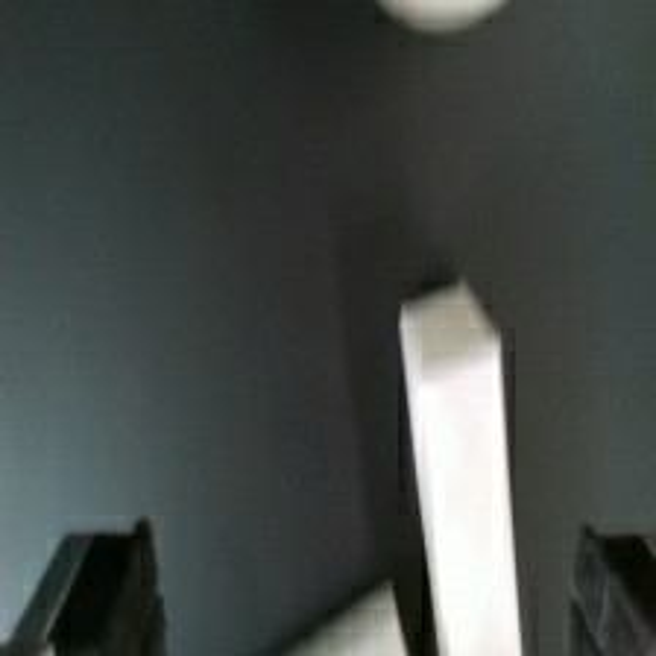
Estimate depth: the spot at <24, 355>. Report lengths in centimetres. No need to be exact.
15 centimeters

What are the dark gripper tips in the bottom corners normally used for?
They are normally used for grasping and holding objects.

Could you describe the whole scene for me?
A long white block lies on a plain dark grey surface, with a rounded white object cut off at the top edge and another white piece partly visible at the bottom. Two dark gripper tips poke in from the lower corners. The image is soft and blurry, and the surface looks lighter towards the left.

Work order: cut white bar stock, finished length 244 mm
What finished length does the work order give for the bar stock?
The work order gives a finished length of 244 mm.

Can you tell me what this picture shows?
It shows a blurry close view of some white objects on a dark surface, with dark gripper tips at the lower corners.

